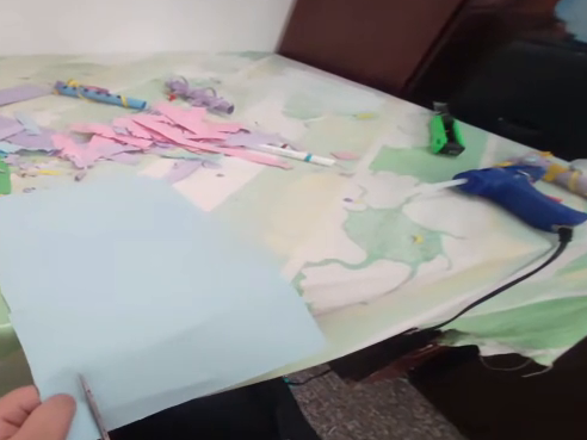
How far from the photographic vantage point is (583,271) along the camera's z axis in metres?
0.55

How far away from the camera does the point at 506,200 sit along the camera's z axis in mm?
487

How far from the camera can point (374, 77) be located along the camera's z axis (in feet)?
2.89

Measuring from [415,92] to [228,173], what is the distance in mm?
511

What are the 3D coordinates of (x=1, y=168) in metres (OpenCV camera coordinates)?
(-0.275, -0.081, 0.316)

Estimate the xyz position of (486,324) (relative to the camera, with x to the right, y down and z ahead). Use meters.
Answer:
(0.252, 0.203, 0.668)

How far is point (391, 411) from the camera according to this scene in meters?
1.02

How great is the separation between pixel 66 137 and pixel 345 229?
12.95 inches

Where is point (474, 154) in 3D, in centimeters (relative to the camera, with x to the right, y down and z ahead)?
(19.3, -9.5, 62.5)

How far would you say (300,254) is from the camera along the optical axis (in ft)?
1.07

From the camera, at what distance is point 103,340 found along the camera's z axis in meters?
0.19

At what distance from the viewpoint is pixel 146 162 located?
0.40 metres

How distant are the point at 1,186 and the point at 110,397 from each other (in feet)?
0.90

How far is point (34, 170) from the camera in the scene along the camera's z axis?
0.33m

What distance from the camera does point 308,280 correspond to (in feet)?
0.99
